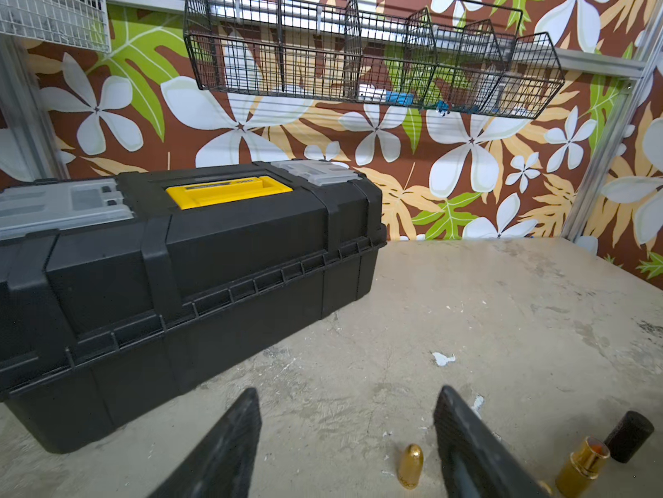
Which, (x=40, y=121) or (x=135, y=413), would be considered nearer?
(x=135, y=413)

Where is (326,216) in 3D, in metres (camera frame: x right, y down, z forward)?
(-0.005, -0.037, 0.332)

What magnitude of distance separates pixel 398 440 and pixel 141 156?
0.60m

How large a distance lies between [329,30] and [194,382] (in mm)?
528

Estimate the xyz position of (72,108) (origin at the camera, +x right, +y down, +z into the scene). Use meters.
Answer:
(-0.433, -0.222, 0.500)

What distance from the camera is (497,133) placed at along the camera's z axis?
2.031ft

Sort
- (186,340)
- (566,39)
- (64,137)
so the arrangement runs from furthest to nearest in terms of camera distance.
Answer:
(566,39) → (64,137) → (186,340)

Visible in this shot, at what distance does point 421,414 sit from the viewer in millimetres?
296

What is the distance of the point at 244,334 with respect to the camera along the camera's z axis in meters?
0.33

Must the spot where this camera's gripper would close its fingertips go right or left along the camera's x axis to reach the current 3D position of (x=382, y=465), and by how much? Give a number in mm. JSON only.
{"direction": "right", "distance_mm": 40}

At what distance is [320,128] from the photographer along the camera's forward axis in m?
0.57

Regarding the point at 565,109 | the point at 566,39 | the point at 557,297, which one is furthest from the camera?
the point at 565,109

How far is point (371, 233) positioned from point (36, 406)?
346 mm

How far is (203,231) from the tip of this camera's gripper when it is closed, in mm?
208

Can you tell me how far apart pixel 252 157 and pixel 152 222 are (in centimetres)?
36.4

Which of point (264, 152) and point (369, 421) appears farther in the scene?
point (264, 152)

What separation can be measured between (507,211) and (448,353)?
0.53m

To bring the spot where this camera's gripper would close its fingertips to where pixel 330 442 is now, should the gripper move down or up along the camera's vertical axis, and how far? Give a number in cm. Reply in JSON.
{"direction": "down", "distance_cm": 12.5}

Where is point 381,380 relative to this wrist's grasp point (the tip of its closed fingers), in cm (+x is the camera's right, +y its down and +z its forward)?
(5.2, 9.7, 23.4)

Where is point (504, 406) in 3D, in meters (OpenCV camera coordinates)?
(0.196, 0.166, 0.304)

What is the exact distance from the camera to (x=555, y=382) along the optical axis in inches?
13.06

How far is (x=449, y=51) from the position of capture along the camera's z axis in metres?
0.52

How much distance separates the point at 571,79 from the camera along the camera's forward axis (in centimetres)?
58.8

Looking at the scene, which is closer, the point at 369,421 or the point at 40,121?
the point at 369,421

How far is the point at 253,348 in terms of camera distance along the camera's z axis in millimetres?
349

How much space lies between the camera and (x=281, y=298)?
1.101 ft

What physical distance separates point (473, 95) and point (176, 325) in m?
0.62
